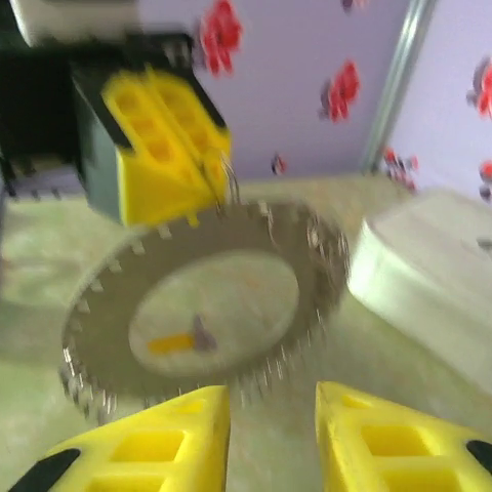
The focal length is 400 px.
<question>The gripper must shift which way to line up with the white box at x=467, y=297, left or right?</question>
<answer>right</answer>
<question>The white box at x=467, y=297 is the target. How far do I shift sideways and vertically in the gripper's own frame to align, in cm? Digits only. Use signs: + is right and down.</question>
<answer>[20.7, 14.7]</answer>
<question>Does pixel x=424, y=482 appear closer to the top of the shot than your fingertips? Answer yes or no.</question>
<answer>no</answer>
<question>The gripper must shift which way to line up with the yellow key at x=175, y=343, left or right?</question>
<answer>left</answer>
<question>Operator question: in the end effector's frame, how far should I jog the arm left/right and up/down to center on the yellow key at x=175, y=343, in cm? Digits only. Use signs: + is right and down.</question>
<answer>[-9.5, 19.3]</answer>
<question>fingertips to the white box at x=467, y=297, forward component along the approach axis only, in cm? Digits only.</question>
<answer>28.1</answer>
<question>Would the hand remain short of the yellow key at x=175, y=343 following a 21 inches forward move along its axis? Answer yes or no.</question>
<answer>no</answer>
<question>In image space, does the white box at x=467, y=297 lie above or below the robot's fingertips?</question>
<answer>above</answer>
